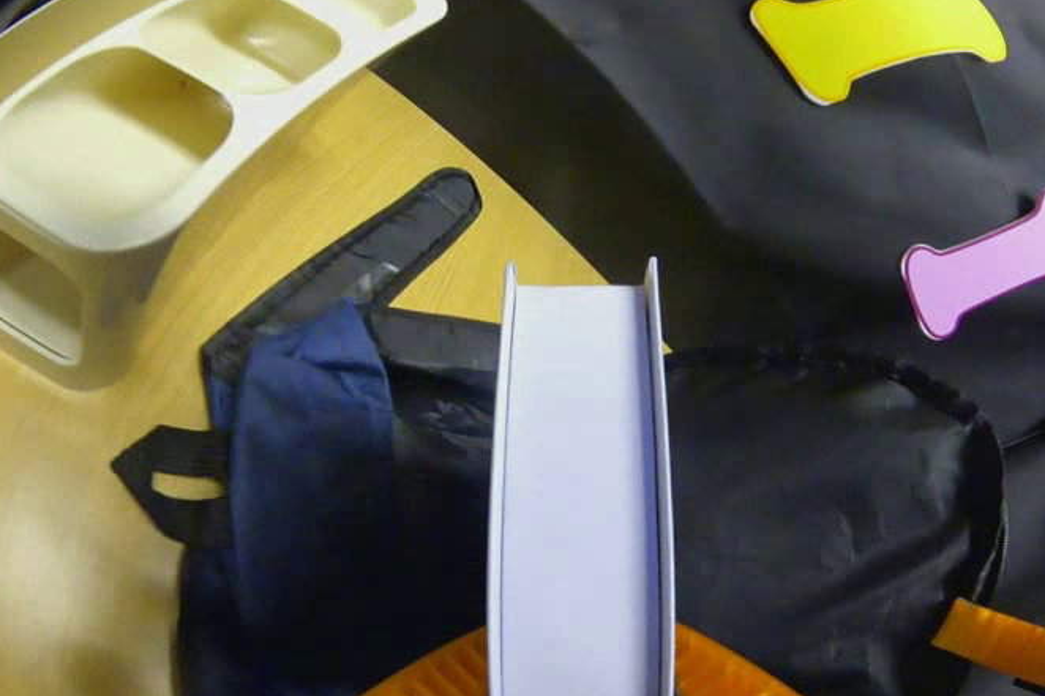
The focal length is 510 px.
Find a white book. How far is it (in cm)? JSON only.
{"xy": [583, 613], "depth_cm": 10.2}
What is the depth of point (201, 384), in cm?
20.5
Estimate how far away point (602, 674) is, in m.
0.096
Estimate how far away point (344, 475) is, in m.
0.245
